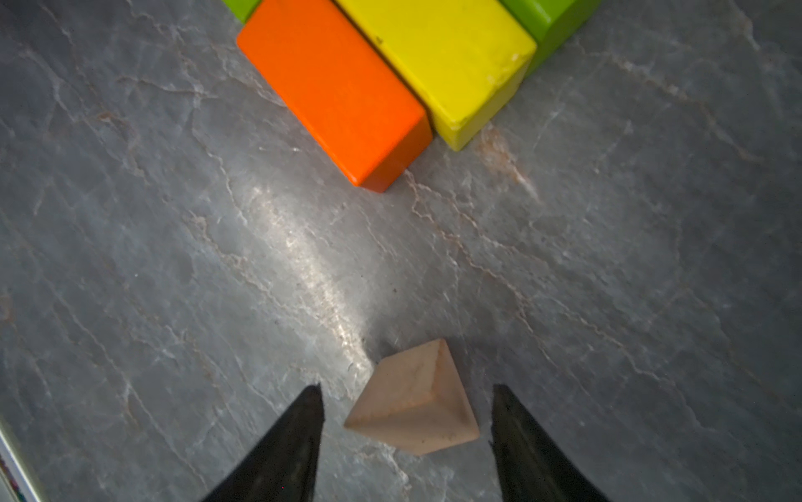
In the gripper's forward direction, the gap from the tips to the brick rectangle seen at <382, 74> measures 3 cm.
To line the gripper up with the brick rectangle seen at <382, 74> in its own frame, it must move 9 cm up.
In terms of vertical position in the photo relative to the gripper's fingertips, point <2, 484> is further down.
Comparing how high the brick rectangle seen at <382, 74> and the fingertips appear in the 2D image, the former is higher.
